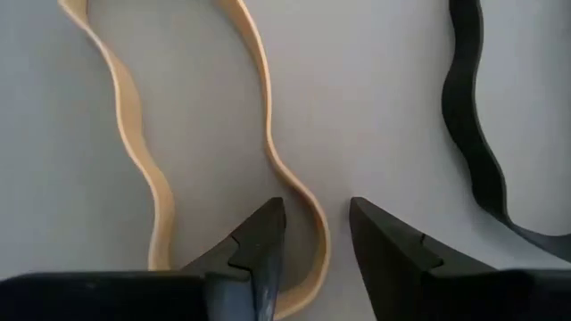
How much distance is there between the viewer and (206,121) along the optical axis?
0.098m

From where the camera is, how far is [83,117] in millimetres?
96

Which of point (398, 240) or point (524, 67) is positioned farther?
point (524, 67)

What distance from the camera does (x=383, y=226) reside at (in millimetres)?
80

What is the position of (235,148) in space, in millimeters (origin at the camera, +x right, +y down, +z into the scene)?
(-18, -4, 98)

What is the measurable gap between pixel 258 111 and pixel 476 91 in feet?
0.262

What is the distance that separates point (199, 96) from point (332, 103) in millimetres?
45

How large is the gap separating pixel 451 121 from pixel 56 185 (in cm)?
13.8

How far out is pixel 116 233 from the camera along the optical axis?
9.4 cm

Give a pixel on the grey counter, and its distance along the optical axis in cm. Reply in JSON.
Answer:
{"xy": [375, 99], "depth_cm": 10.0}

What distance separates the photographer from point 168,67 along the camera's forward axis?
0.098 metres

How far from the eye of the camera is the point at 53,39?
97 millimetres

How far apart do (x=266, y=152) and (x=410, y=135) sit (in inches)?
2.00

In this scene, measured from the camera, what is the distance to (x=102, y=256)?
9.5 centimetres

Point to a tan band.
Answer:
[268,134]

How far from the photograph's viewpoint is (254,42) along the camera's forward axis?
0.326 feet

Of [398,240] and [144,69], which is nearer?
[398,240]

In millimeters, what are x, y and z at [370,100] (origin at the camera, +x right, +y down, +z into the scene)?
(28, -21, 100)
